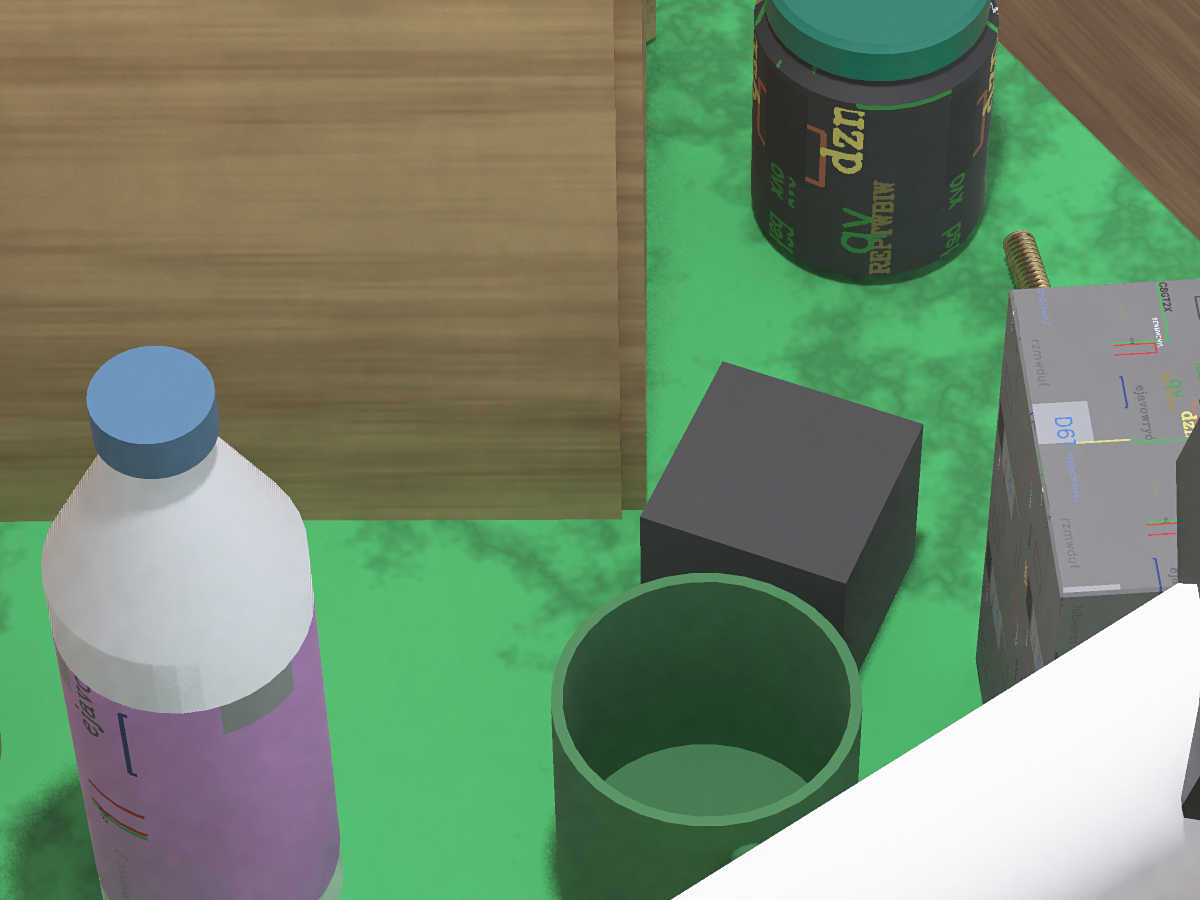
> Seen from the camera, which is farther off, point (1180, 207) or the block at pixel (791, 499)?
It's point (1180, 207).
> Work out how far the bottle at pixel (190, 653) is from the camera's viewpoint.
About 41 inches.
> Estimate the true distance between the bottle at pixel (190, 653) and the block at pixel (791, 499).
Around 8 inches.
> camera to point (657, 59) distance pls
About 53 inches from the camera.
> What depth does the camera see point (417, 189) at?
About 44 inches.
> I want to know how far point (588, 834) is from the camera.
Looks like 44 inches.
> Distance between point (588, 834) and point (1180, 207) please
Best guess: 58 inches.
